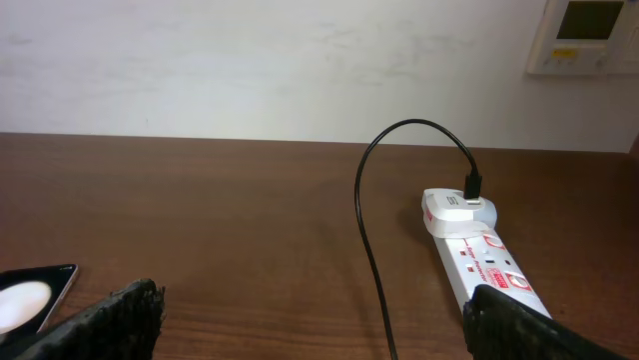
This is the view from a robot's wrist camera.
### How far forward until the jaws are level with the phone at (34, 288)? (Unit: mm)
Roughly 155 mm

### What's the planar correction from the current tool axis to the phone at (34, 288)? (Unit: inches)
Left: 10.3 in; down: 5.7 in

